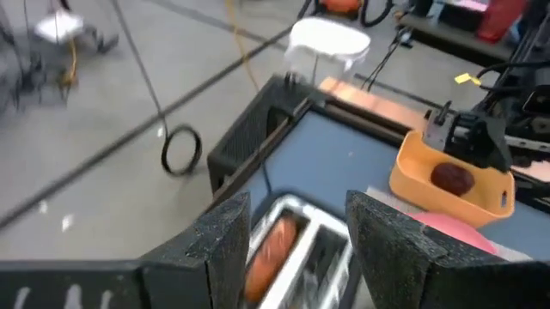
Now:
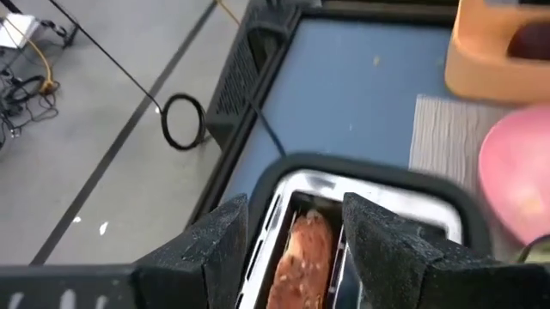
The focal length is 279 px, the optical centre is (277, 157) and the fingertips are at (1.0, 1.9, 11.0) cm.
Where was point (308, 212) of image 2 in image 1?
[288, 219]
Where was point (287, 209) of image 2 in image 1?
[279, 215]
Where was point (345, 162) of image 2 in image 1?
[319, 199]
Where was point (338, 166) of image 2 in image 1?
[314, 199]
